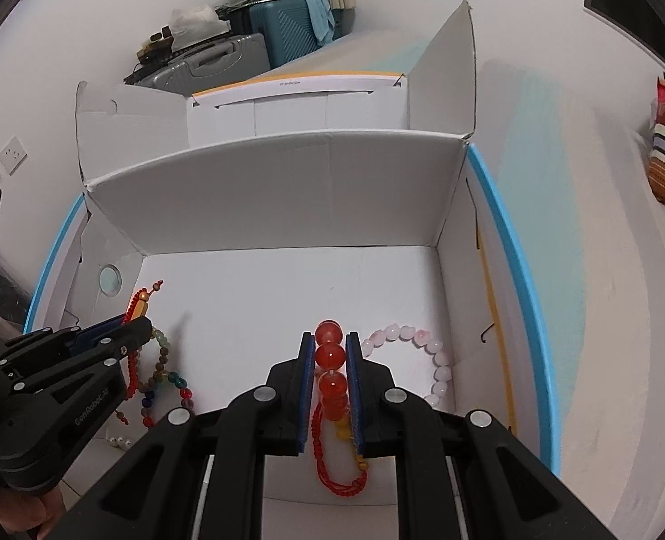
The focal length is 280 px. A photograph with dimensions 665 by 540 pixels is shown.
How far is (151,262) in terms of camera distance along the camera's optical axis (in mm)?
268

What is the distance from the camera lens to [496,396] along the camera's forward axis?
115 millimetres

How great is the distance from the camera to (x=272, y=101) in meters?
0.34

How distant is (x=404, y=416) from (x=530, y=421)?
0.07 m

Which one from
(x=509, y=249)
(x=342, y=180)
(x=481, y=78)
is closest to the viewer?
(x=509, y=249)

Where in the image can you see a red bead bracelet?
(330, 356)

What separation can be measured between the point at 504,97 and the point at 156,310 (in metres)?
0.86

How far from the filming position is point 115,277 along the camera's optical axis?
0.23 m

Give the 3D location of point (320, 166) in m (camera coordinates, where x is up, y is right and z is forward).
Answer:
(0.071, -0.008, 0.180)

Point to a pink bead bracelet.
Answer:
[416, 350]

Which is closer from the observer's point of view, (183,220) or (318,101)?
(183,220)

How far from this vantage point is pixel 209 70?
58.9cm

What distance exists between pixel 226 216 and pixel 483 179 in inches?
7.75

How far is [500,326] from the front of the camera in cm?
11.9

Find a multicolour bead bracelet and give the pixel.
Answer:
(164, 377)

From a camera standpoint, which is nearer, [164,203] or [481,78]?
[164,203]

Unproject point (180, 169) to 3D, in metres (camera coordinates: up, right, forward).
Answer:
(0.077, -0.115, 0.178)

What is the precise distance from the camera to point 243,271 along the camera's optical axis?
25.1 cm

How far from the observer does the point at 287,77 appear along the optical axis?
329 millimetres

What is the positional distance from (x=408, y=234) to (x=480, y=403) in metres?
0.15
